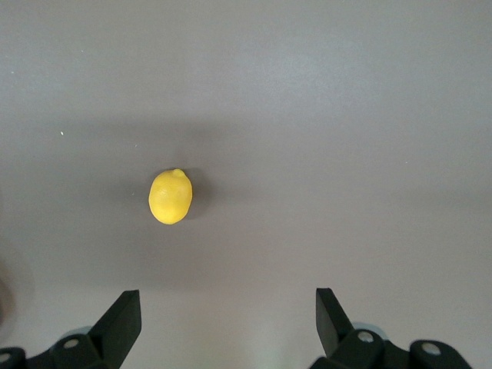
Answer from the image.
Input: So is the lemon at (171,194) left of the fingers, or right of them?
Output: The answer is left.
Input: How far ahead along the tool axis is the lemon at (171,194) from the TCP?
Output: Approximately 28.7 cm.
